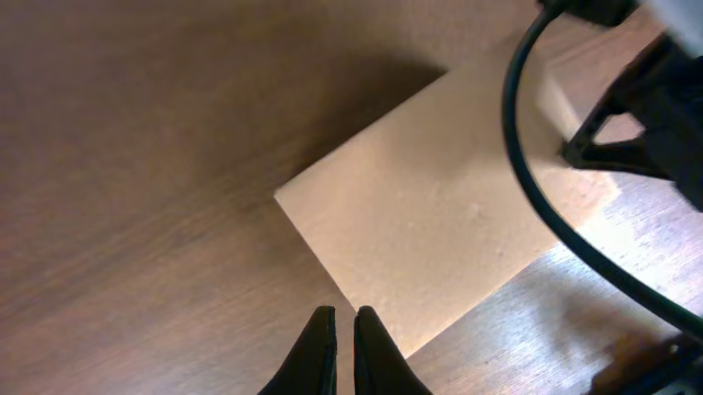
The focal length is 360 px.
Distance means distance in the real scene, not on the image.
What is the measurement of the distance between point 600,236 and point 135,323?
0.445 m

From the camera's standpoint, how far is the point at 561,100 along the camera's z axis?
0.775ft

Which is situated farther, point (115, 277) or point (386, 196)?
point (115, 277)

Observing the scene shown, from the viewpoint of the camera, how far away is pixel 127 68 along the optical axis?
0.303m

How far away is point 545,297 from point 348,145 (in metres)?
0.267

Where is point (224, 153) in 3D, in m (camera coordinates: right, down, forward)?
(-0.113, -0.040, 0.313)

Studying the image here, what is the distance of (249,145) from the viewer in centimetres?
31.5

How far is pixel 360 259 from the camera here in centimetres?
22.2

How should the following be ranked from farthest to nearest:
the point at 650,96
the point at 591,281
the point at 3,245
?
the point at 591,281 → the point at 3,245 → the point at 650,96

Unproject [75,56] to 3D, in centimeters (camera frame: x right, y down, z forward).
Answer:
(-23.5, -12.0, 29.8)

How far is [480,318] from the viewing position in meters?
0.343

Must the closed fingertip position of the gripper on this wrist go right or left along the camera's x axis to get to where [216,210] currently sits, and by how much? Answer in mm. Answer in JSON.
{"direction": "left", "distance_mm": 119}

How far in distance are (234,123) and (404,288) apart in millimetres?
204

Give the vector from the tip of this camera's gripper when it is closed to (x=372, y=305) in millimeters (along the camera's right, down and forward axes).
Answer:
(13, 34, 129)

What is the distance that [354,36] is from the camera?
1.062 feet

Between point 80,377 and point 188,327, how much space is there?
0.321 feet

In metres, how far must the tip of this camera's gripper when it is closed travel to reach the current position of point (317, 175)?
0.134

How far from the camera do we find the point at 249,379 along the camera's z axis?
12.55 inches

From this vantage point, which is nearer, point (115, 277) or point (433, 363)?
point (115, 277)

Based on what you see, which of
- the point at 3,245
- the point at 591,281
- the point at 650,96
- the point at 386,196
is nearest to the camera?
the point at 650,96

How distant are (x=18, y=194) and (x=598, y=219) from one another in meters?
0.529

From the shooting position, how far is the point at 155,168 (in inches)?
12.07

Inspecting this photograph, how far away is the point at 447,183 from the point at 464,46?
0.585 ft

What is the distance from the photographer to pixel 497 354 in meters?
0.346

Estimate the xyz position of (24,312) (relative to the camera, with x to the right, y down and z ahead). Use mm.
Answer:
(-276, 96, 297)

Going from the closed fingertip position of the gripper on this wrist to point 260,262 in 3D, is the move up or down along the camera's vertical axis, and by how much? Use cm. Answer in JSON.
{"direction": "down", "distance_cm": 2.4}

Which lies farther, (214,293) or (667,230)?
(667,230)
